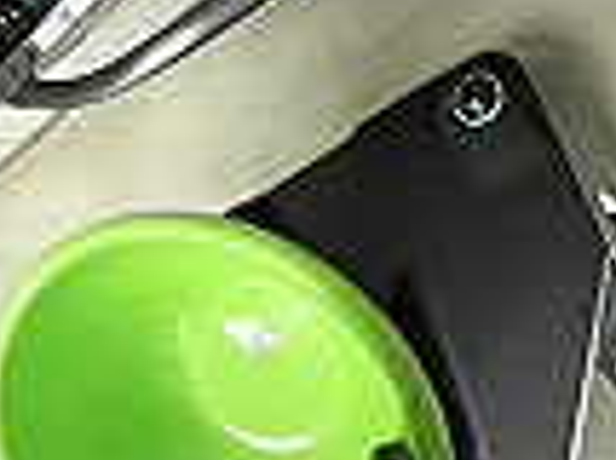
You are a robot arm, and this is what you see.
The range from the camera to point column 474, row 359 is 52.0 cm.
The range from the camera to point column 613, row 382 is 52.9 cm.
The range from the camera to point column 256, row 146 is 111.0 cm.
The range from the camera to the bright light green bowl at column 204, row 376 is 18.1 cm.
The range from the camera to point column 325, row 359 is 16.6 cm.
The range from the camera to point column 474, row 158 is 53.8 cm.
